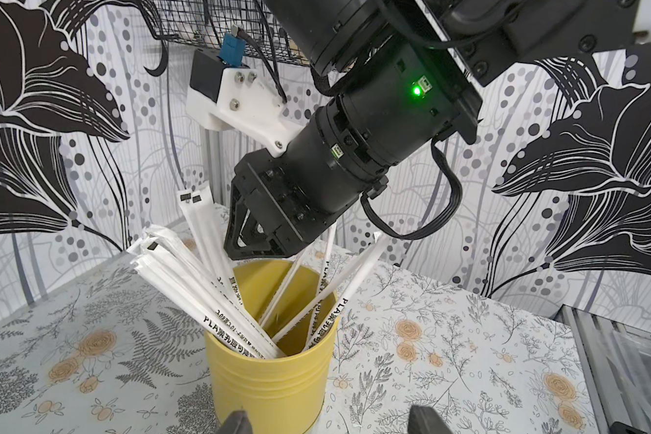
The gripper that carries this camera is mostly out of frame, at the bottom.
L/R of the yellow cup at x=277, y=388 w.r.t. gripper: Left
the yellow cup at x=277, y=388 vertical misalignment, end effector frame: Down: 12.1 cm
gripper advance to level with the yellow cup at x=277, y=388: 11.1 cm
